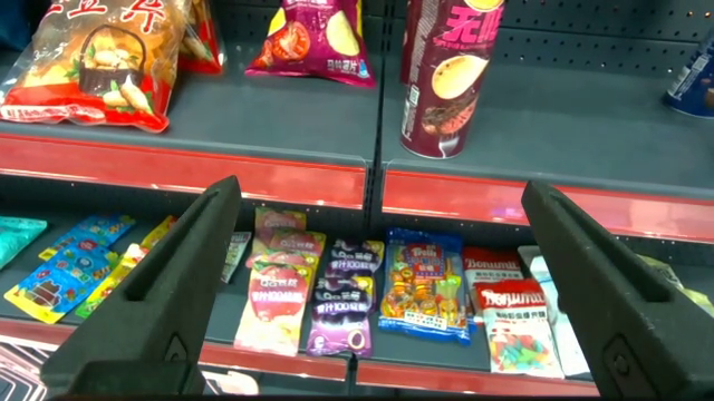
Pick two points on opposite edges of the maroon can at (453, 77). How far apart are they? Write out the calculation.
Real span ≈ 6.3 cm
Opposite edges: (409, 74), (483, 80)
Span in the image = √((483 - 409)² + (80 - 74)²) = 74 px
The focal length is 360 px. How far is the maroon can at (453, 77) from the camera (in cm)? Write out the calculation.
Depth = focal length × real span / span in the image = 360 × 6.3 / 74 = 30.6 cm
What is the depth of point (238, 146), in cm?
33.5
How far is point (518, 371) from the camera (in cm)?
60.6
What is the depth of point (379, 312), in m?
0.659
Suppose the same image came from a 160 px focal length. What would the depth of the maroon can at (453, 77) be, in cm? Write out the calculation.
Depth = focal length × real span / span in the image = 160 × 6.3 / 74 = 13.6 cm
